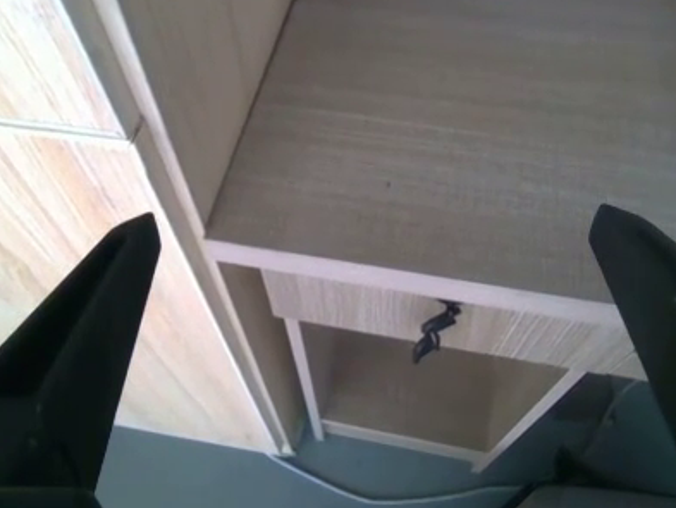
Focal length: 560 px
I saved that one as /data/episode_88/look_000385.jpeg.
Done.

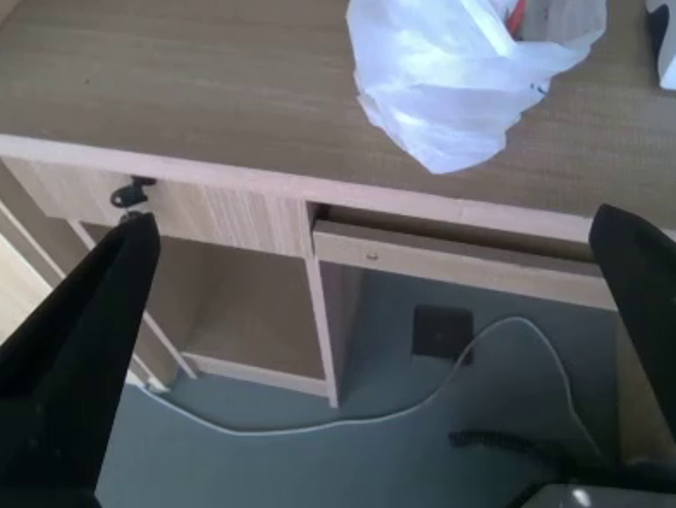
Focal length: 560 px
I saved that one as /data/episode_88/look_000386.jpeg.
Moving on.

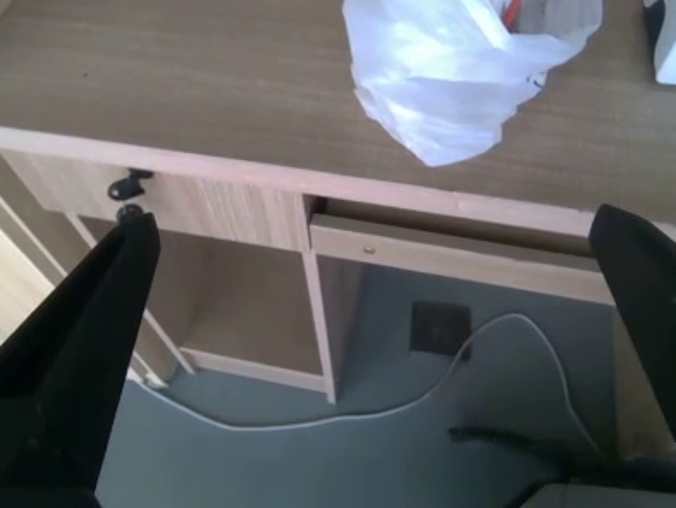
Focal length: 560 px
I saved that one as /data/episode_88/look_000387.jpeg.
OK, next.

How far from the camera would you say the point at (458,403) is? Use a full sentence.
Relative to the camera, the point at (458,403) sits at a depth of 1030 millimeters.

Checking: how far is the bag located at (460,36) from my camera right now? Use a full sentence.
The photo places the bag located at (460,36) at a depth of 320 millimeters.

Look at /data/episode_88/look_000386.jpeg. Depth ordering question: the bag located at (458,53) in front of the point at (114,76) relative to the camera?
Yes

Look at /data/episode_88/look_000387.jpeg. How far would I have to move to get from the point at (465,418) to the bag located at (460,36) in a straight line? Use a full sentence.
The segment joining the point at (465,418) and the bag located at (460,36) has a length of 826 millimeters.

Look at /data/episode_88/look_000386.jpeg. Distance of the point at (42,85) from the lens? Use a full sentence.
The point at (42,85) lies at roughly 457 millimeters from the camera.

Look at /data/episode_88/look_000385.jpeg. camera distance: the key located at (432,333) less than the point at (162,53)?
No

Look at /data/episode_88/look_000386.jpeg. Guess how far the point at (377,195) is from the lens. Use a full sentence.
By my estimate, the point at (377,195) is 408 millimeters from the camera.

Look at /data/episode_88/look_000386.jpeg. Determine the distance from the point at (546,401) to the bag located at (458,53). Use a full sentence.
As the crow flies, the point at (546,401) to the bag located at (458,53) is 861 millimeters.

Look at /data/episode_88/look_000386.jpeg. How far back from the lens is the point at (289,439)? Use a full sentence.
The estimated depth of the point at (289,439) from the camera is 1007 millimeters.

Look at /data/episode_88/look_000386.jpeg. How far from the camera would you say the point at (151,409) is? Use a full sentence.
Relative to the camera, the point at (151,409) sits at a depth of 1042 millimeters.

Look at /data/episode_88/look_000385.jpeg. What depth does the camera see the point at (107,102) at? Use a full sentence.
The estimated depth of the point at (107,102) from the camera is 261 millimeters.

